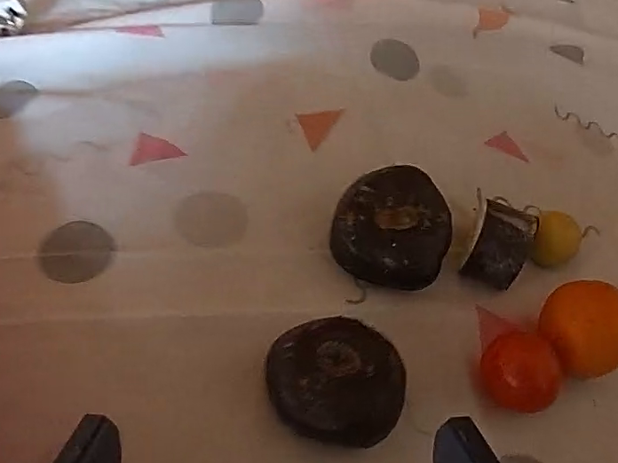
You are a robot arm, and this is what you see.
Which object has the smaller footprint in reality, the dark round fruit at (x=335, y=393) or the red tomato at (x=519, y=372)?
red tomato
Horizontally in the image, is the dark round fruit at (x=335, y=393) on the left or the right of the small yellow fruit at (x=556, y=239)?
left
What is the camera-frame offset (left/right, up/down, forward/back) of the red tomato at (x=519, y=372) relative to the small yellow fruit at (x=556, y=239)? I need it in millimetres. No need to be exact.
39 left, 48 down, 45 back
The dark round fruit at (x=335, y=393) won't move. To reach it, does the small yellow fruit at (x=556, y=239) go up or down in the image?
down
